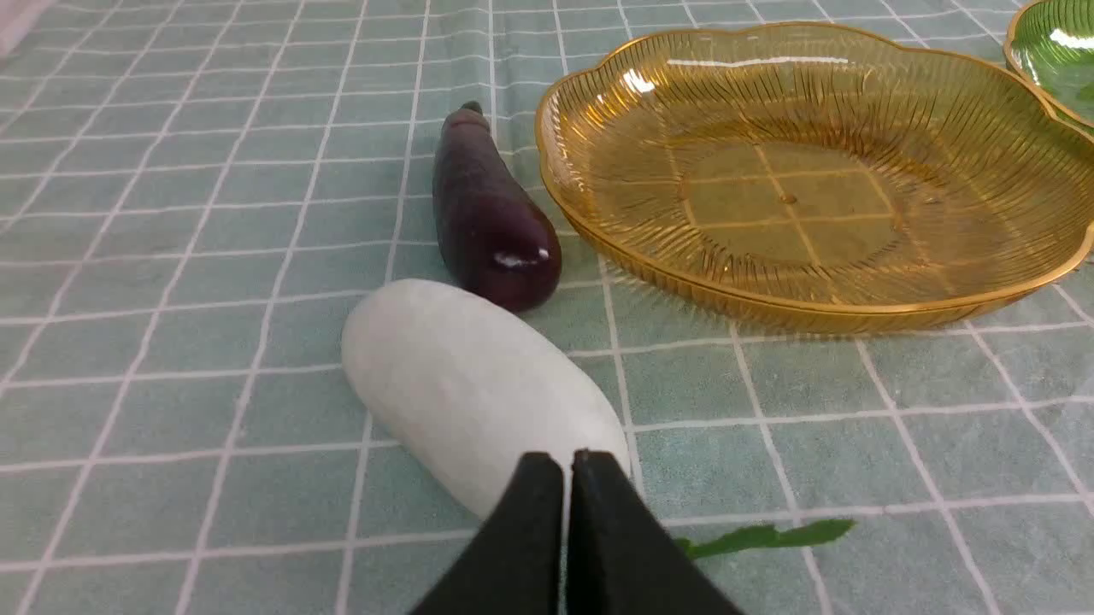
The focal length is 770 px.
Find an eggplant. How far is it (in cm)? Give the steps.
Pixel: (491, 222)
Edge pixels: (438, 243), (524, 191)
Apparent span = √((524 − 438)² + (243 − 191)²) = 100 px
Actual span ≈ 4.3 cm
Distance = focal length × actual span / apparent span = 770 × 4.3 / 100 = 33.1 cm
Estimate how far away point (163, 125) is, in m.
0.45
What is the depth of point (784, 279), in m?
0.34
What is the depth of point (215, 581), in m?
0.24
